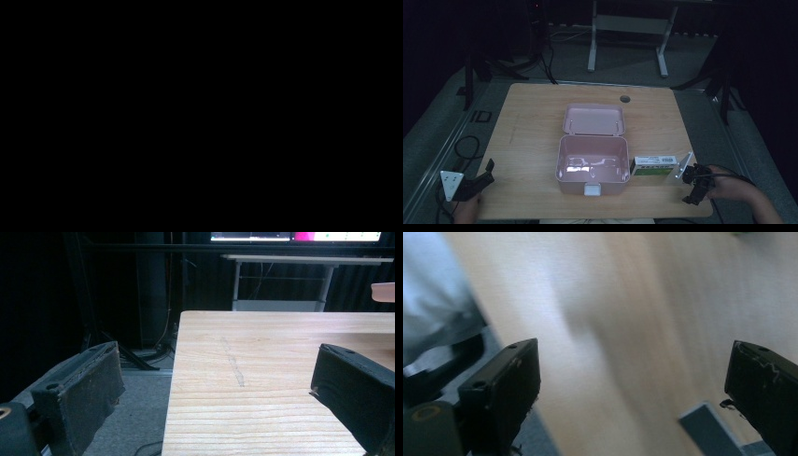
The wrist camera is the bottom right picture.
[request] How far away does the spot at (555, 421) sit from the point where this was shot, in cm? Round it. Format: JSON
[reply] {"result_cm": 16}
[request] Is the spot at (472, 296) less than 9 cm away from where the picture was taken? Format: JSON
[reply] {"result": false}
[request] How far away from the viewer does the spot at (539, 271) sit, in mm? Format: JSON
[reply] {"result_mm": 132}
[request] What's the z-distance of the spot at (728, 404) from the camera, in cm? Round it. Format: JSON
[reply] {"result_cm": 15}
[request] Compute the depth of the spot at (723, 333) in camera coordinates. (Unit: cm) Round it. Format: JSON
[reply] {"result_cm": 13}
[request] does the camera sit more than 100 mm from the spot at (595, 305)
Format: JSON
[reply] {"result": true}
